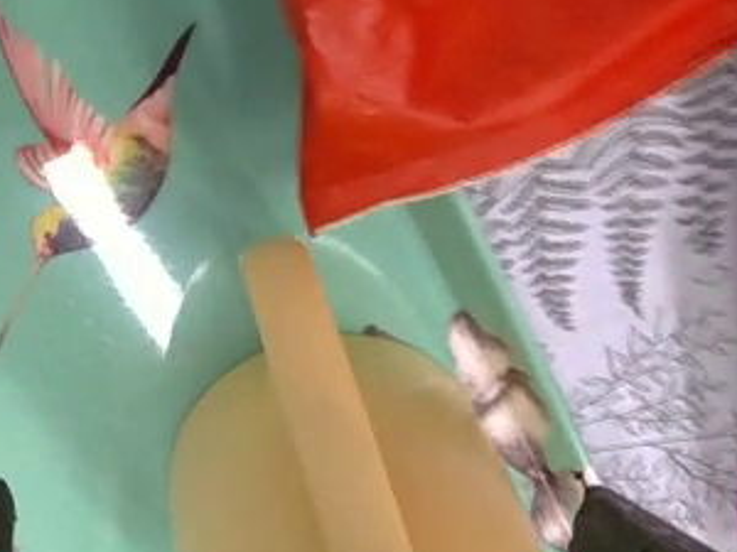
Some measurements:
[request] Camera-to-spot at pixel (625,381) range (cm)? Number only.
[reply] 27.9
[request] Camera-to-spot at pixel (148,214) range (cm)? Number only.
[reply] 22.9
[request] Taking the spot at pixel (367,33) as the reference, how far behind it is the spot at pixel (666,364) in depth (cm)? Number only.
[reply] 9.6
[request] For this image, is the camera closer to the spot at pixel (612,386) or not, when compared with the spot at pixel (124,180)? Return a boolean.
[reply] False
